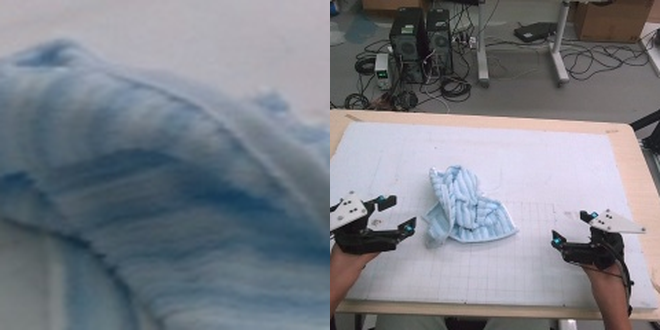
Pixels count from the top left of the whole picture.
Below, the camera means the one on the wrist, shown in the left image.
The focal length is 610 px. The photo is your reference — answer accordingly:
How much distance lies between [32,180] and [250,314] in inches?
3.70

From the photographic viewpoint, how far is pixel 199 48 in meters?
0.455

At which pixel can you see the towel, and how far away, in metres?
(197,216), 0.199 metres

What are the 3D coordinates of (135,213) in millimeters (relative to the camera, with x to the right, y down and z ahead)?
(-10, 17, 207)

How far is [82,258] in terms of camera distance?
0.767 ft

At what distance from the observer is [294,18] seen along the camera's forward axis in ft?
1.773

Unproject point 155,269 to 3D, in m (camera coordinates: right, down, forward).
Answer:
(-0.004, 0.036, 0.207)

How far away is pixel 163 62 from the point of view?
1.383 ft

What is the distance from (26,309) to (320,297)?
0.331 ft

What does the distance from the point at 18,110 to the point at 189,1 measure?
14.82 inches

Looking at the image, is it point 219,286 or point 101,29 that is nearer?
point 219,286

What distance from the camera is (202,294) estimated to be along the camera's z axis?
0.195 meters

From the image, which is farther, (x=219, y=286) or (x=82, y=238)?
(x=82, y=238)

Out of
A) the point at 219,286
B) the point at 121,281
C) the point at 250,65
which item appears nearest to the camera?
the point at 219,286

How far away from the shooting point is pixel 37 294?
221 millimetres

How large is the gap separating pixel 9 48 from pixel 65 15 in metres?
0.088

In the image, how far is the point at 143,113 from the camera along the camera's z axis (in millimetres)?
181

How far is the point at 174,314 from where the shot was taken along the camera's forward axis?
0.639 feet
